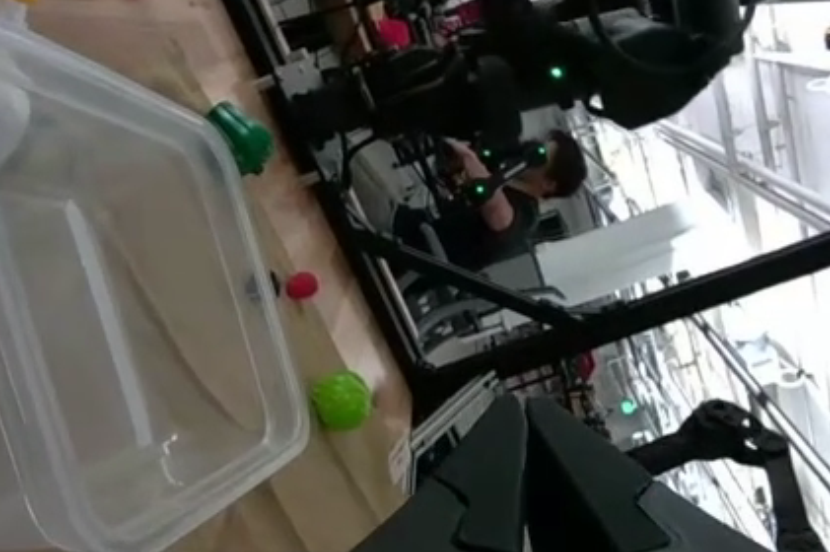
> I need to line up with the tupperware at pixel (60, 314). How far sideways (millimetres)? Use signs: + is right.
-192
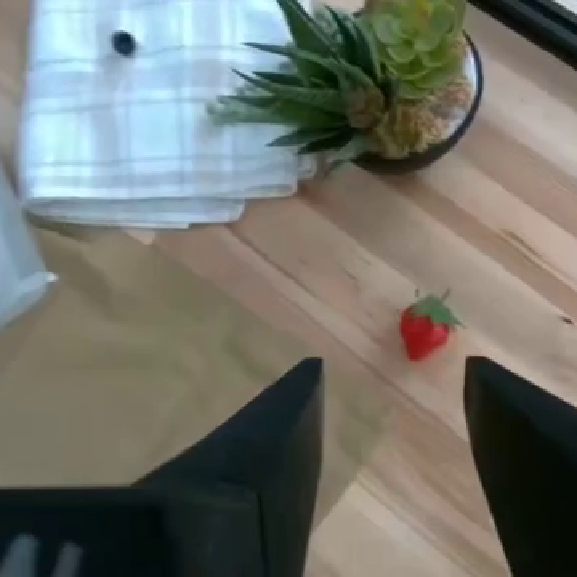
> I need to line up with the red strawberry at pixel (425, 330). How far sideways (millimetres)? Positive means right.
+35
